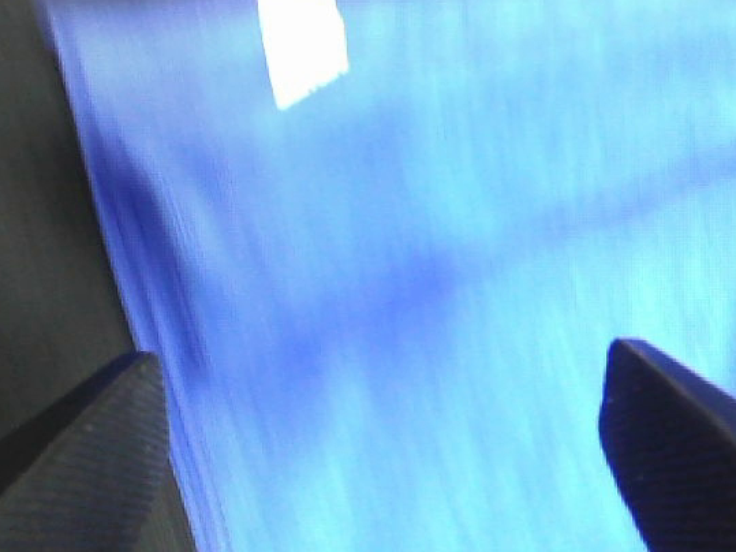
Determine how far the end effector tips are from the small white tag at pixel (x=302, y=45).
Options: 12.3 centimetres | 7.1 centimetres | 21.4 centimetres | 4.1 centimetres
12.3 centimetres
